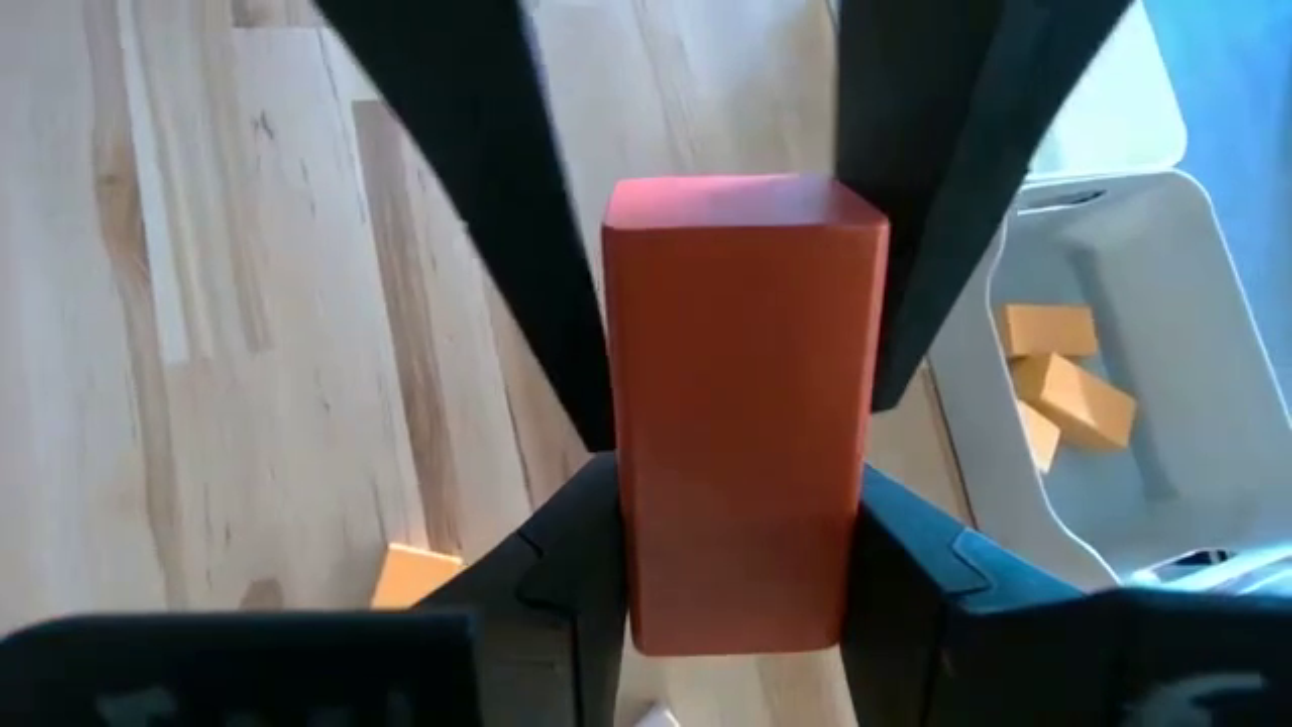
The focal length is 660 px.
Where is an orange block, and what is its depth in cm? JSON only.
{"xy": [747, 255], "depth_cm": 6.6}
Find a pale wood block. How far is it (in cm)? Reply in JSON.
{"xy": [1070, 394], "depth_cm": 35.1}
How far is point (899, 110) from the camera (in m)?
0.077
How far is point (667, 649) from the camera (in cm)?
8.9
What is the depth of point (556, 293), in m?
0.073
